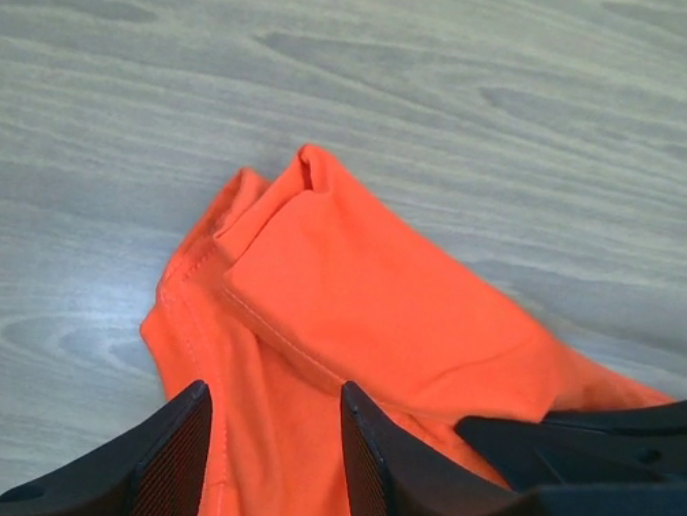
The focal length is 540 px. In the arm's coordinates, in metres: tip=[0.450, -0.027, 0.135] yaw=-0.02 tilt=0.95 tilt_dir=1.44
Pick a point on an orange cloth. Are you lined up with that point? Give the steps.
Orange cloth: pixel (299, 292)
Spot straight below the gripper: (246, 382)
Offset right in the image: about 0.021 m
Offset up in the image: about 0.039 m
Image right, in the arm's axes = (cos(yaw), sin(yaw)) = (cos(-0.02), sin(-0.02)) = (1.000, -0.020)
Image up, in the arm's axes = (-sin(yaw), cos(yaw)) = (0.020, 1.000)
Move = offset right * image right + offset up * image up = 0.021 * (1.000, -0.020) + 0.039 * (0.020, 1.000) = (0.022, 0.039) m
Target = tip + move = (0.450, -0.027) + (0.022, 0.039) = (0.472, 0.012) m
Length of the move = sqrt(0.022^2 + 0.039^2) = 0.045 m
Lined up (within 0.02 m)? 0.045 >= 0.02, so no
